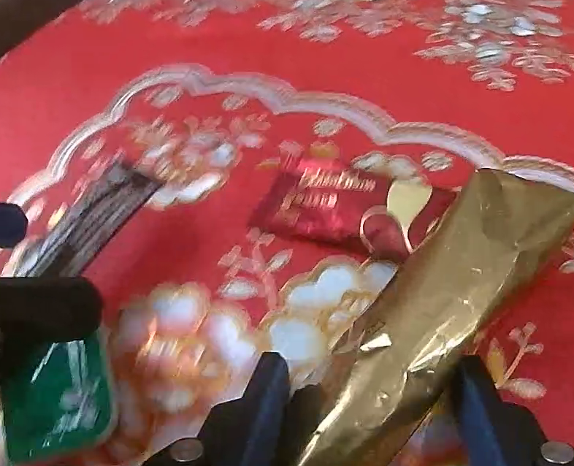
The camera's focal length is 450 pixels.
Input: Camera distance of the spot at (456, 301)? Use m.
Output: 0.111
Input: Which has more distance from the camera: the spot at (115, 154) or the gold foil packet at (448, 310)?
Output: spot at (115, 154)
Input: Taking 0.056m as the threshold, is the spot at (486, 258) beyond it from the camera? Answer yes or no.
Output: Yes
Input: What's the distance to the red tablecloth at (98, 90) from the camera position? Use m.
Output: 0.251
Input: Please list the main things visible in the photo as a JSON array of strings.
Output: ["gold foil packet", "red packet", "dark narrow packet", "green object with rounded corners", "red cloth with floral pattern", "black gripper fingers"]
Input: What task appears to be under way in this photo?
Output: Grasping a gold packet with a gripper
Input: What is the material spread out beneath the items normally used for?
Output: Covering and decorating a table
